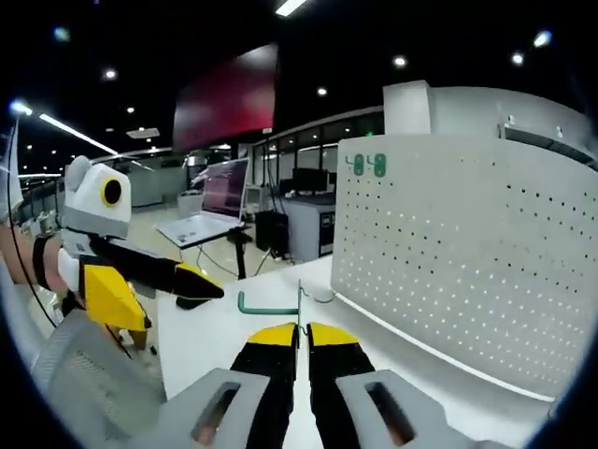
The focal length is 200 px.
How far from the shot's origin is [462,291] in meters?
0.22

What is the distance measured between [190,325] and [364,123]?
13.397 ft

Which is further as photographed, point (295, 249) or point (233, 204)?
point (295, 249)

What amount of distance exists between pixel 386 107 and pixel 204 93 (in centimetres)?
262.3

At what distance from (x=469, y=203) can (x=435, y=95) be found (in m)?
2.91

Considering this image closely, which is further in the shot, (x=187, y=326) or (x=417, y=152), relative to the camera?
(x=187, y=326)

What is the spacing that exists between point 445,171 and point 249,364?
1.049 feet

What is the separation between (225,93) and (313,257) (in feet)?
6.95

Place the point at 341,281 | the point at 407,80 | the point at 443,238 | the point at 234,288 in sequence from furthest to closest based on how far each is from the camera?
the point at 407,80
the point at 234,288
the point at 341,281
the point at 443,238

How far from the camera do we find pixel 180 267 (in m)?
0.15

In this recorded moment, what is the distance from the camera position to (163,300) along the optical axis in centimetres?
39.3

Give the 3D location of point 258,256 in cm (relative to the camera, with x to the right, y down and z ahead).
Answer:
(-60.1, 35.3, 265.6)

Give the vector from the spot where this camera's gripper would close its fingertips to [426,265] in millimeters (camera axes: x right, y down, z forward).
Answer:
(194, 1, 149)

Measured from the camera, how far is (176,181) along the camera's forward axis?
16.116 feet

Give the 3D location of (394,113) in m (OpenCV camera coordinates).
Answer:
(1.286, -1.630, 2.172)

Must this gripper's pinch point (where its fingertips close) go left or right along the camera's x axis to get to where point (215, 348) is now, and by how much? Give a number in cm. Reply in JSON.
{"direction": "left", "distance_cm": 16.9}

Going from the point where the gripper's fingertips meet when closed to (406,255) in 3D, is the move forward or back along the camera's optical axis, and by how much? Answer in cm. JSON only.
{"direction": "forward", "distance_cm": 18.1}

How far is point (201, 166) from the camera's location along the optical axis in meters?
4.82

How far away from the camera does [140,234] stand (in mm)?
3234

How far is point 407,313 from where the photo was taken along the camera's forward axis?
311 millimetres

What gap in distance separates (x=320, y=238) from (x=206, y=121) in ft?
6.29

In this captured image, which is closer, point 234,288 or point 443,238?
point 443,238

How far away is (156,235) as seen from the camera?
325.1cm

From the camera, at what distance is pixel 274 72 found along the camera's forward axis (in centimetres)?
44.9

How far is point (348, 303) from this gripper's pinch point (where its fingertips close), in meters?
0.35

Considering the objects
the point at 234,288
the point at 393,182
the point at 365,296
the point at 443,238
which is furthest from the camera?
the point at 234,288

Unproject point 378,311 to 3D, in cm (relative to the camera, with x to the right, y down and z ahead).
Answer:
(16.2, 17.1, 37.1)
